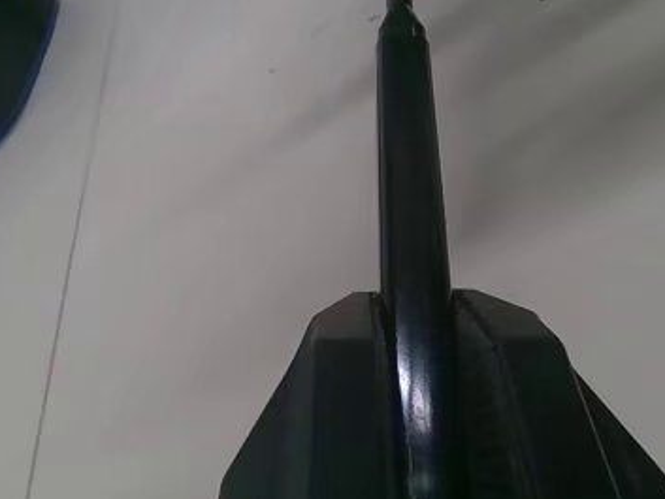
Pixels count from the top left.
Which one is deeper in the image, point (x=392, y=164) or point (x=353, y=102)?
Point (x=353, y=102).
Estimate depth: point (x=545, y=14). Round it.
21 cm.
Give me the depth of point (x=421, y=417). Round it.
8 cm.
